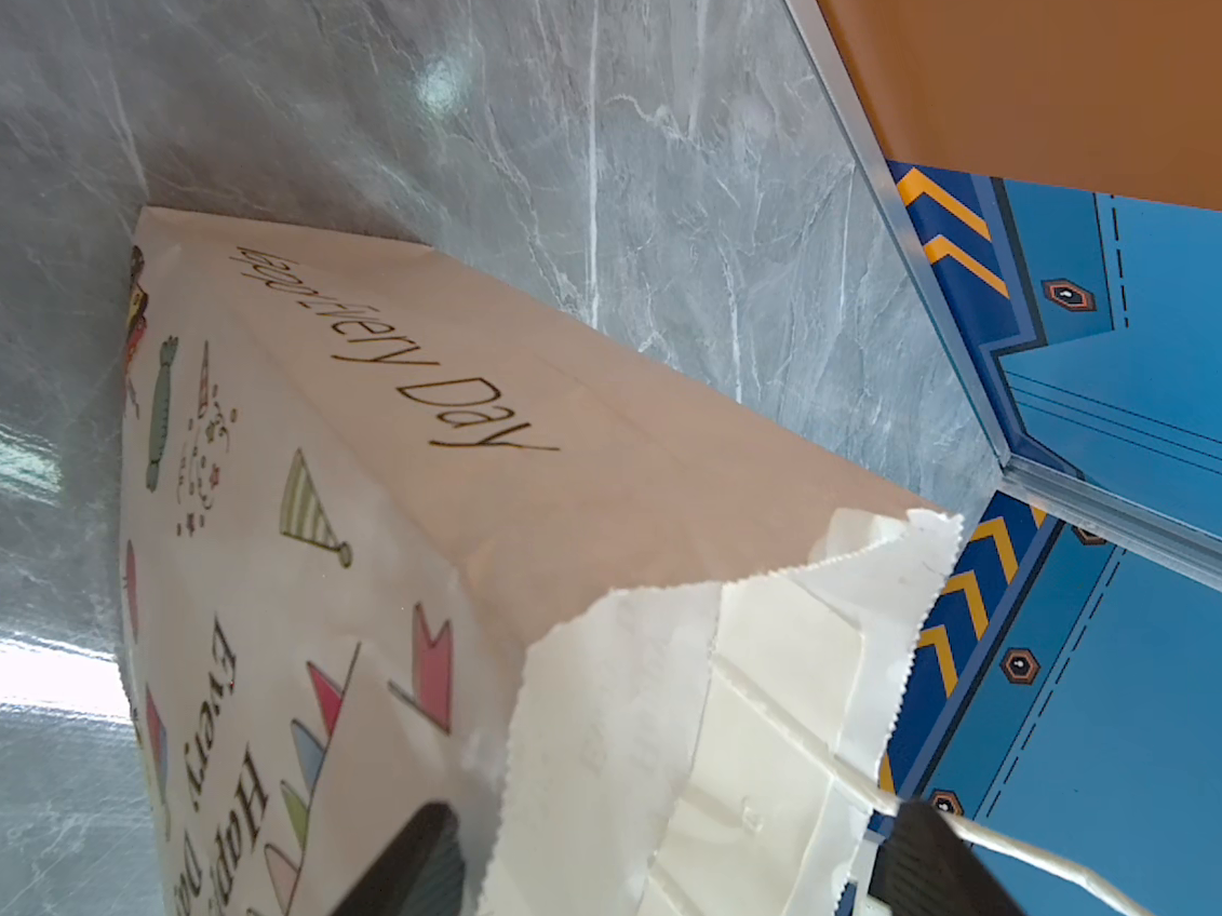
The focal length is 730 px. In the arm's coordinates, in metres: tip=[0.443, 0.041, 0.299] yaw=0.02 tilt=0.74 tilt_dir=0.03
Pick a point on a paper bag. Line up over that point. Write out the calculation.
Paper bag: at (412, 471)
Where the gripper would land: (186, 309)
Gap right in the image ~ -0.002 m
Gap up in the image ~ 0.025 m (measured in the arm's xy plane; from this camera angle, the point appears below the landing spot)
Image right, in the arm's axes = (cos(yaw), sin(yaw)) = (cos(0.02), sin(0.02)) = (1.000, 0.020)
Image up, in the arm's axes = (-sin(yaw), cos(yaw)) = (-0.020, 1.000)
Move = gap right * image right + gap up * image up = -0.002 * (1.000, 0.020) + 0.025 * (-0.020, 1.000) = (-0.003, 0.025) m
Goal = tip + move = (0.443, 0.041) + (-0.003, 0.025) = (0.440, 0.066) m
Length of the move = sqrt((-0.003)**2 + 0.025**2) = 0.025 m
Lined up before moving (within 0.02 m)? 0.025 >= 0.02, so no
